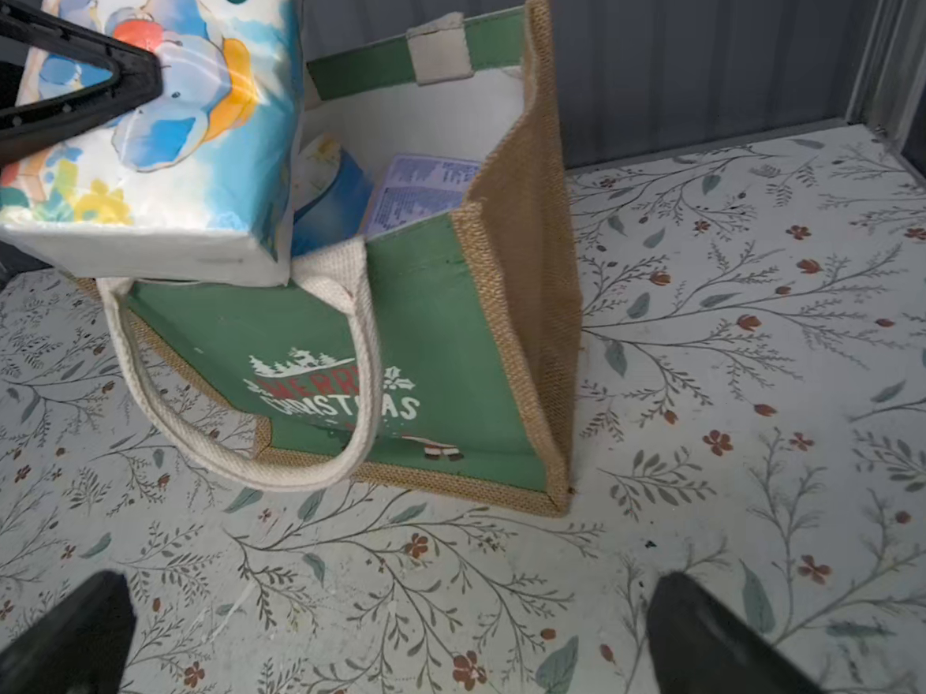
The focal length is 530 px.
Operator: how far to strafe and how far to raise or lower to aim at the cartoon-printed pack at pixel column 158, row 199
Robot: 0.084 metres left and 0.035 metres up.
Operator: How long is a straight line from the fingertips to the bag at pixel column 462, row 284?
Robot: 0.151 metres.
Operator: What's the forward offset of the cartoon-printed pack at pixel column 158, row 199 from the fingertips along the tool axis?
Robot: 0.116 metres.
